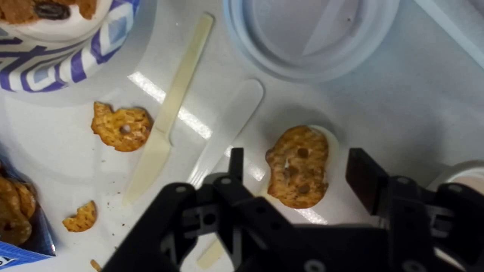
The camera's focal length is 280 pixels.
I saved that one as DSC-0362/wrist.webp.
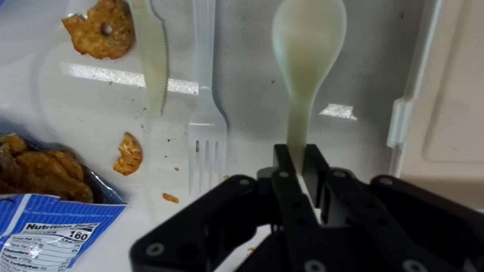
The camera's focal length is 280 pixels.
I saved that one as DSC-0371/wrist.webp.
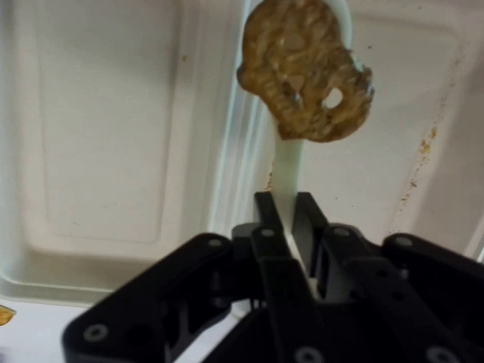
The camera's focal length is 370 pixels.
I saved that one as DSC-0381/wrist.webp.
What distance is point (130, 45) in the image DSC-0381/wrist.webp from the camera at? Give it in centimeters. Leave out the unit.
20.6
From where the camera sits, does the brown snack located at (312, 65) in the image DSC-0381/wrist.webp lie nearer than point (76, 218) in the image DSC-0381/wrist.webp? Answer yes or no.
yes
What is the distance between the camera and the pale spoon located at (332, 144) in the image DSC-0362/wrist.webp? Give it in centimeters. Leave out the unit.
17.8
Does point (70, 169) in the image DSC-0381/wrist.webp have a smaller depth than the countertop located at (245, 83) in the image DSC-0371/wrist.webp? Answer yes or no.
no
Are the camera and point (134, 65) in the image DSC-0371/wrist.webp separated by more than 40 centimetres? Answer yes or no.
no
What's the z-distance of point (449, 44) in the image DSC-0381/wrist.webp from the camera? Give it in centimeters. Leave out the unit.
23.0
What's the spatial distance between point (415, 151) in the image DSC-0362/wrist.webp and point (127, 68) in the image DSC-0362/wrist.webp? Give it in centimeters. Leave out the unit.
19.8
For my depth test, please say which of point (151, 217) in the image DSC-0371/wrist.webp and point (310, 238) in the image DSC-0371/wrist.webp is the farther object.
point (151, 217) in the image DSC-0371/wrist.webp
